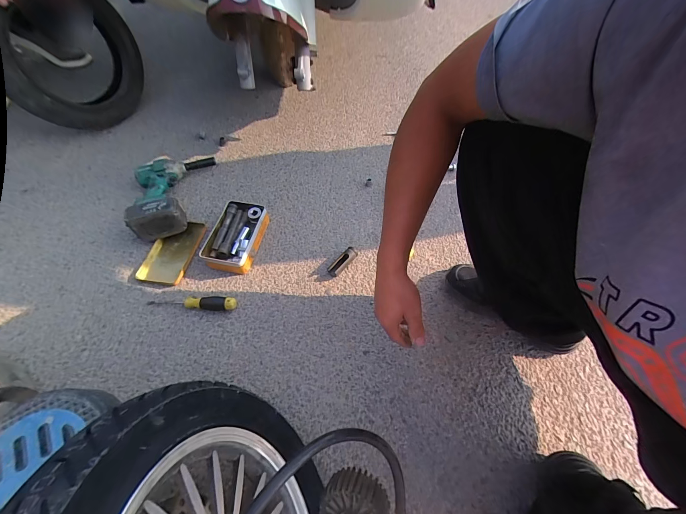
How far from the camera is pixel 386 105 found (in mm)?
1006

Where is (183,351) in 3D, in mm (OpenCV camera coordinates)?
(-317, 187, 581)

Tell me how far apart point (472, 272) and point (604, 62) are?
0.465m

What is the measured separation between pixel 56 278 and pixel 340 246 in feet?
2.114

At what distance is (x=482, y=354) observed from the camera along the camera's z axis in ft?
1.911

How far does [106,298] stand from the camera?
0.636 metres

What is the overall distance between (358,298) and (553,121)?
1.513 feet

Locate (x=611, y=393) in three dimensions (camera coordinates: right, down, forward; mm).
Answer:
(498, 254, 545)

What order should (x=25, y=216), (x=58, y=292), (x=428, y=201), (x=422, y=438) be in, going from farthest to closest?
(x=25, y=216) → (x=58, y=292) → (x=422, y=438) → (x=428, y=201)

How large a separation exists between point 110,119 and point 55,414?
922mm

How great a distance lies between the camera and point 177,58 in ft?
3.133

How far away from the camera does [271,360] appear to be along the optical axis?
575mm

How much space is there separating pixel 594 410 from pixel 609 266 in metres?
0.468

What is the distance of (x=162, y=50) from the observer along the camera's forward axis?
3.046ft

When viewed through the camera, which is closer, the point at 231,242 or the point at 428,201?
the point at 428,201

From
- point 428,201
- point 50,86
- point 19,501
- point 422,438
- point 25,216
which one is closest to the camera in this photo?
point 19,501

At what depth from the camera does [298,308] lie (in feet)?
2.063

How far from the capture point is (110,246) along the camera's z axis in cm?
70.5

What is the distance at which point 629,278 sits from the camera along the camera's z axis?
0.707ft

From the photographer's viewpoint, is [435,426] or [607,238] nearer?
[607,238]

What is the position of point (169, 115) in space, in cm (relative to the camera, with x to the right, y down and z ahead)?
(-56.9, -46.5, 96.5)

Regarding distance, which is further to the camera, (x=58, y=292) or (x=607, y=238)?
(x=58, y=292)

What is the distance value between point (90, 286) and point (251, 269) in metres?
0.351
